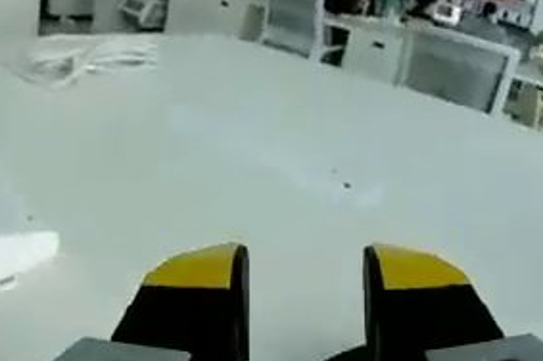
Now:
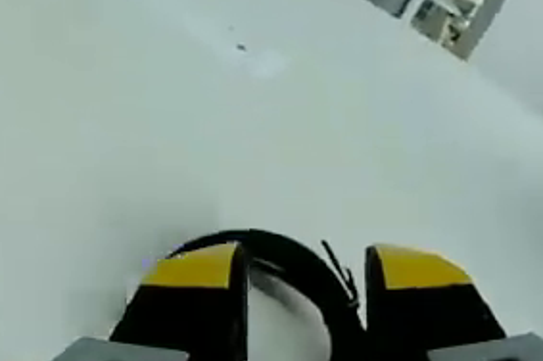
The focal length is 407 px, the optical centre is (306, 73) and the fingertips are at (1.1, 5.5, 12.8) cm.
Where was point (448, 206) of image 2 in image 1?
out of view
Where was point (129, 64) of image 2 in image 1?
[245, 218]
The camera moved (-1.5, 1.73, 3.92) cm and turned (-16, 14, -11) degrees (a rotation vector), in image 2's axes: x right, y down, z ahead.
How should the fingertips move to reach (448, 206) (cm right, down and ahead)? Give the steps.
In image 1: out of view, so can't triangulate
Depth: about 32.7 cm
Right of the camera: about 12.3 cm
Down from the camera: about 11.6 cm
Offset = (right, down, depth) - fingertips = (12.3, 11.6, 32.7) - (1.1, 5.5, 12.8) = (11.2, 6.1, 19.9) cm
Would closing now pinch that exact spot? no
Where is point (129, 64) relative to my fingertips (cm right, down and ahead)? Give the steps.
In image 1: (245, 218)
Lens distortion: too large to triangulate
Depth: about 28.6 cm
Right of the camera: about -13.4 cm
Down from the camera: about -0.7 cm
Offset = (right, down, depth) - fingertips = (-13.4, -0.7, 28.6) - (1.1, 5.5, 12.8) = (-14.5, -6.2, 15.8) cm
Would closing now pinch that exact spot? no
